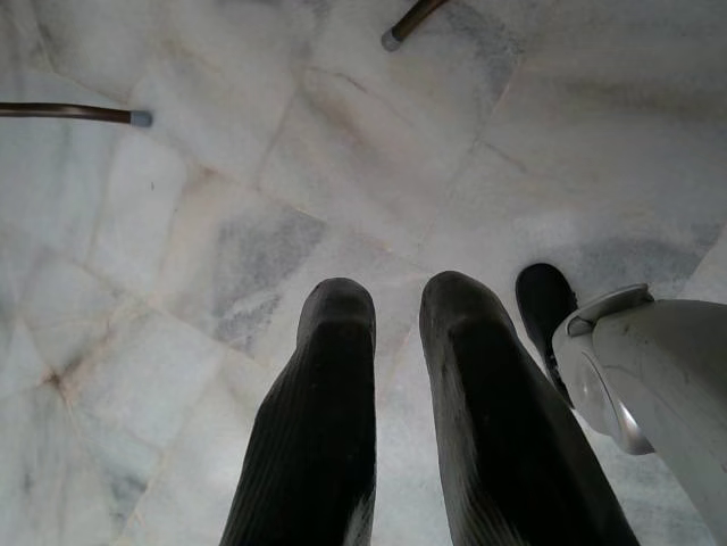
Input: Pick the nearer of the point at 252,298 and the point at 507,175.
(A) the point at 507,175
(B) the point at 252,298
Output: A
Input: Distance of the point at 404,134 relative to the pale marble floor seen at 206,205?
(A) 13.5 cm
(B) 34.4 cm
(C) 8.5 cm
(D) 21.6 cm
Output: B
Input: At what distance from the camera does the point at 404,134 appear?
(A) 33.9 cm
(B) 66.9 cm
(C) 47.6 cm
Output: B
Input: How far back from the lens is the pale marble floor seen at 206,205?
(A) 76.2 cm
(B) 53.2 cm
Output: A
